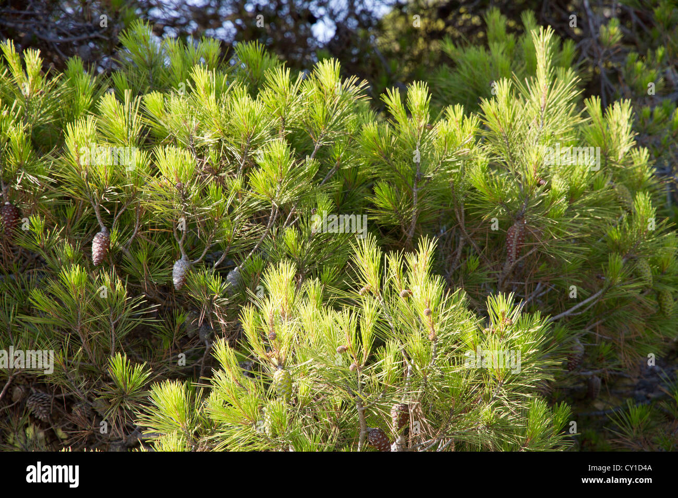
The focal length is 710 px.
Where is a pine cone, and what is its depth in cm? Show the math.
Location: (515, 240)
Opposite edges: (509, 264), (519, 220)
Apparent size = √((519 - 509)² + (264 - 220)²) = 45 px
True size ≈ 8.5 cm
Distance from the camera = focal length × true size / apparent size = 710 × 8.5 / 45 = 134.1 cm
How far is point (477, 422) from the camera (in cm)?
104.8
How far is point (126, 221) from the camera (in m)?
1.314
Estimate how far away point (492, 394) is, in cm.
104.8
